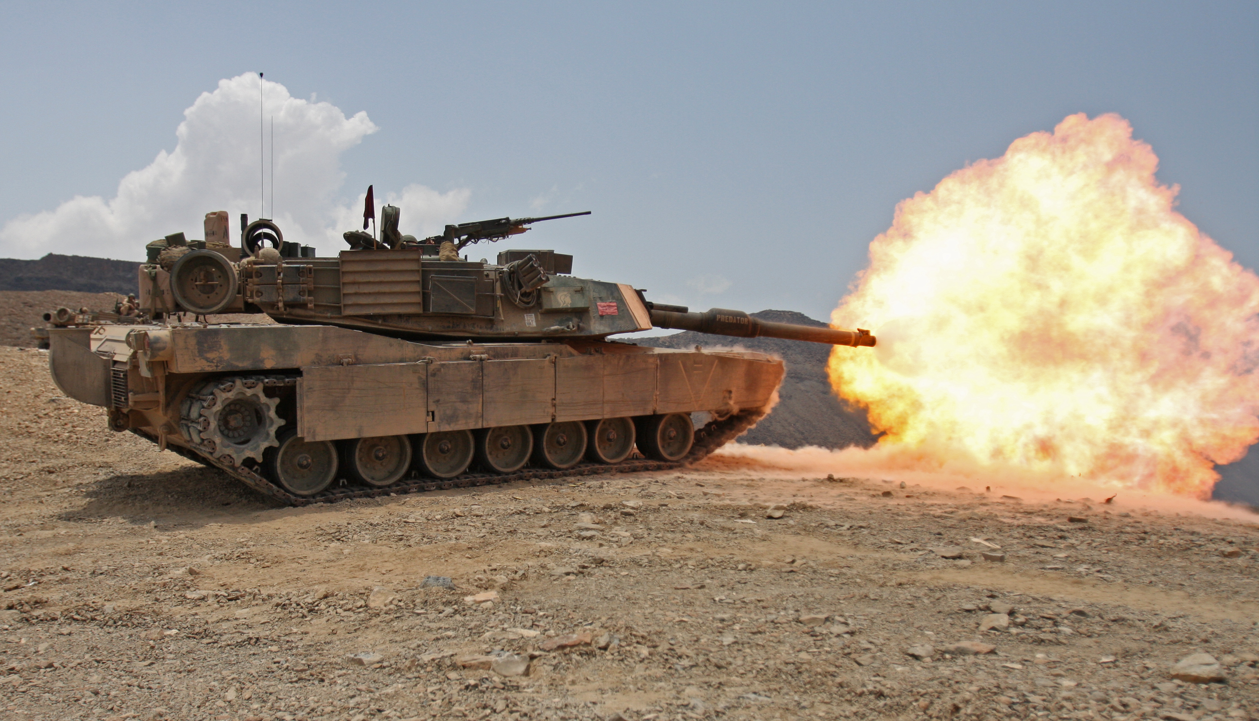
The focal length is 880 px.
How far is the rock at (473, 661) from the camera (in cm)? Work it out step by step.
Endpoints: (454, 660), (495, 660)
Actual span ≈ 23.4 cm
Span in the image = 495 - 454 = 41 px
Distance = focal length * actual span / span in the image = 880 * 23.4 / 41 = 502.2 cm
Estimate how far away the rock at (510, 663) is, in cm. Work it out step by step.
Endpoints: (491, 665), (529, 666)
Actual span ≈ 21.3 cm
Span in the image = sqrt((529 - 491)^2 + (666 - 665)^2) = 38 px
Distance = focal length * actual span / span in the image = 880 * 21.3 / 38 = 493.3 cm
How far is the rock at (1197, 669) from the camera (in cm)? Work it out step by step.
Endpoints: (1169, 671), (1224, 671)
Actual span ≈ 30.7 cm
Span in the image = 1224 - 1169 = 55 px
Distance = focal length * actual span / span in the image = 880 * 30.7 / 55 = 491.2 cm
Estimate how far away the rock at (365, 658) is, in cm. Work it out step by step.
Endpoints: (347, 659), (383, 659)
Actual span ≈ 21.7 cm
Span in the image = 383 - 347 = 36 px
Distance = focal length * actual span / span in the image = 880 * 21.7 / 36 = 530.4 cm
